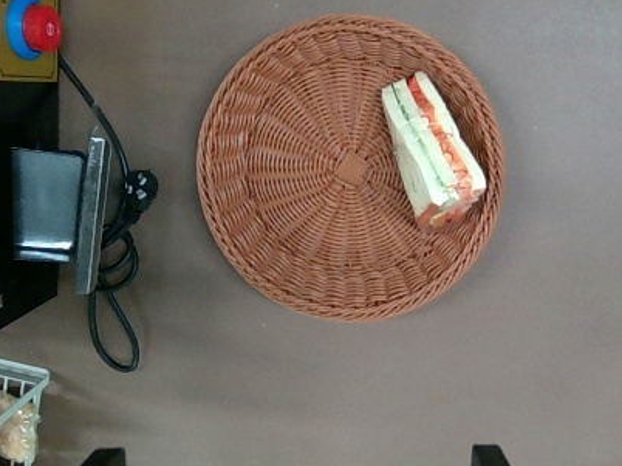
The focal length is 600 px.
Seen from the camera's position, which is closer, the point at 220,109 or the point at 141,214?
the point at 220,109

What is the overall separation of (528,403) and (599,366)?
87mm

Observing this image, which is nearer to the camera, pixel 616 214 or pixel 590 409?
pixel 616 214

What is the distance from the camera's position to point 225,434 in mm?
703

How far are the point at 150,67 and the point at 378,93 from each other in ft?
0.760

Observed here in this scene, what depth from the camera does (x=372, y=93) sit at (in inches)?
22.79

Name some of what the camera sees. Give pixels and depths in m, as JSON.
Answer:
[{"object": "basket", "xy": [302, 167], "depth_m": 0.608}, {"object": "sandwich", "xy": [430, 150], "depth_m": 0.515}]

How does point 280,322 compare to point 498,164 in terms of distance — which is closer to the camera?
point 498,164

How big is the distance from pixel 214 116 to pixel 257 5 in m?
0.121

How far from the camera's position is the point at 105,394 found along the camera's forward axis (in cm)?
71.2

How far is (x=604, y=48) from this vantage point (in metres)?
0.552

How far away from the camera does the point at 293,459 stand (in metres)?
0.698

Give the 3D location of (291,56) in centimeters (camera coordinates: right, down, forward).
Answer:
(-1.7, -16.8, 57.1)

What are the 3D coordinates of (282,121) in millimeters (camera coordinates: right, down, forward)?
(-27, -111, 601)

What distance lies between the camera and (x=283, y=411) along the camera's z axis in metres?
0.686

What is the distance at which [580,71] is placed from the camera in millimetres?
560

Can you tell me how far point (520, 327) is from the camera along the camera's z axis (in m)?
0.625

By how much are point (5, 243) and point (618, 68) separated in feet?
1.985
